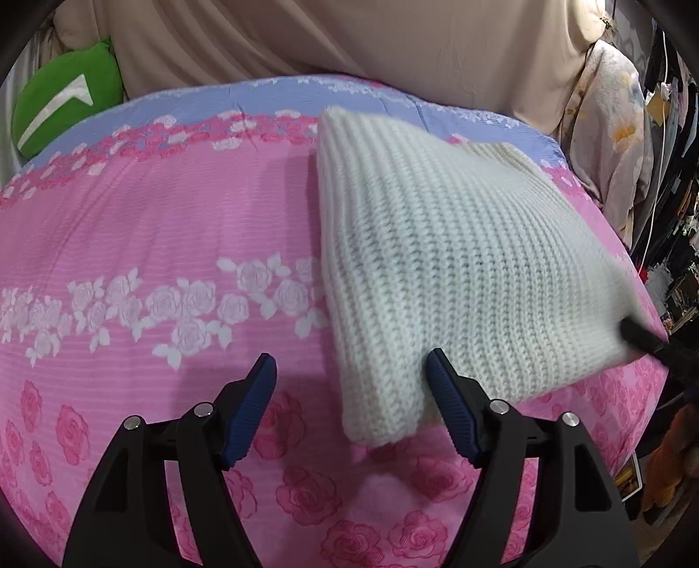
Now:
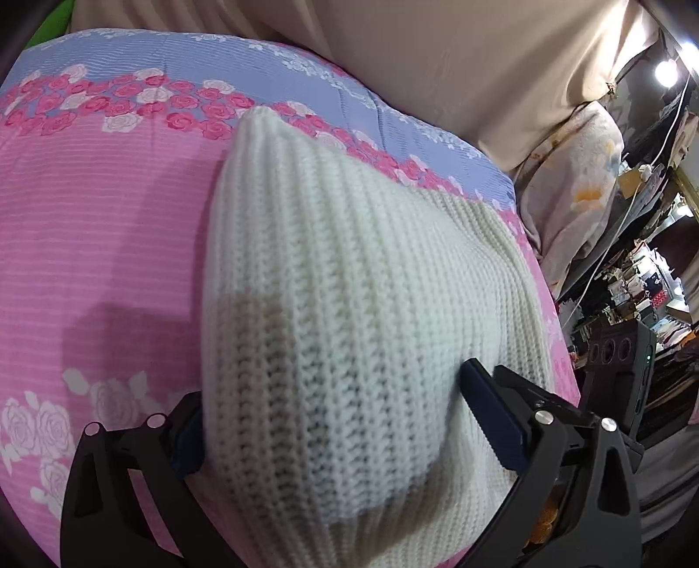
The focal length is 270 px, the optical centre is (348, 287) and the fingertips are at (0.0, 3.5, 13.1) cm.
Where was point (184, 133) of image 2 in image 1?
[277, 143]
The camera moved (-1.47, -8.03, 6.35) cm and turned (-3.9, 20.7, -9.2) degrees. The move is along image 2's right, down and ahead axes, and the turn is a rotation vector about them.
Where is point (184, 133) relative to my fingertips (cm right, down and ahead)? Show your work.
Match in image 1: (277, 143)
Lens distortion: too large to triangulate
Depth by eye ≈ 15.8 cm
Right of the camera ≈ -12.9 cm
Down from the camera ≈ -12.1 cm
Offset = (right, down, depth) - fingertips = (-12.9, -12.1, 15.8) - (0.0, 3.5, 13.1) = (-12.9, -15.6, 2.7) cm
Is that point where the fingertips would close? no
